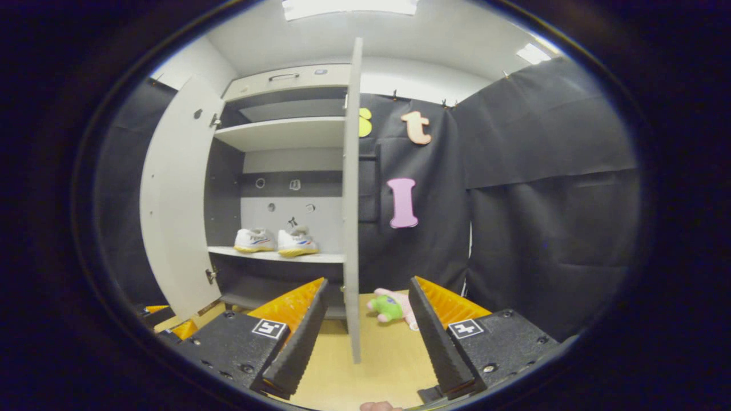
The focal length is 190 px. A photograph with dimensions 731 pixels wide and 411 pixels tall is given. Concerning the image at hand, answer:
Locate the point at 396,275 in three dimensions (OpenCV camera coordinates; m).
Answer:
(0.176, 0.430, 0.991)

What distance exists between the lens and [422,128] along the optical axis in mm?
1025

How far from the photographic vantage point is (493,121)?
716 mm

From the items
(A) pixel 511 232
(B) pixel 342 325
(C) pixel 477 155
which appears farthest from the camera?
(C) pixel 477 155

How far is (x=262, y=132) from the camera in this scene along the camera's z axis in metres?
0.51

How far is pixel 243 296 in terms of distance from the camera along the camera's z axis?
1.533 ft

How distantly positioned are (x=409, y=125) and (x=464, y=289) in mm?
1288

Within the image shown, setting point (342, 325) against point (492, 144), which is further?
point (492, 144)

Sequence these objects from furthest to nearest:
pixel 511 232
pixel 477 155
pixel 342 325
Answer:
pixel 477 155 → pixel 511 232 → pixel 342 325

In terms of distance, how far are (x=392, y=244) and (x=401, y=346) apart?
0.63 metres

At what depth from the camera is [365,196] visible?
98.5 centimetres

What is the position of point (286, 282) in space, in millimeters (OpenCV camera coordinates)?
(-328, 339, 646)

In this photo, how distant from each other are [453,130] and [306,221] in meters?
1.10

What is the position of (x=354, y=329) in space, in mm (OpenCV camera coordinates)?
(-17, 201, 216)

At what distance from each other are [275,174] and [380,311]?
30.65 inches

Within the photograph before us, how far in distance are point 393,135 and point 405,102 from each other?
1.160 feet

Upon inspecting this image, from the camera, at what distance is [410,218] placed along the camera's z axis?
3.211 feet

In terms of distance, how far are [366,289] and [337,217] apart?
0.56 metres

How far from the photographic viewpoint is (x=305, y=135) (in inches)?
22.85

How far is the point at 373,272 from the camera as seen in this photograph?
97.8 centimetres

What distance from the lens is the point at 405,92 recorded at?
3.399 feet

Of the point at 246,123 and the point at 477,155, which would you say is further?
the point at 477,155

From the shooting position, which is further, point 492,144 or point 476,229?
point 476,229
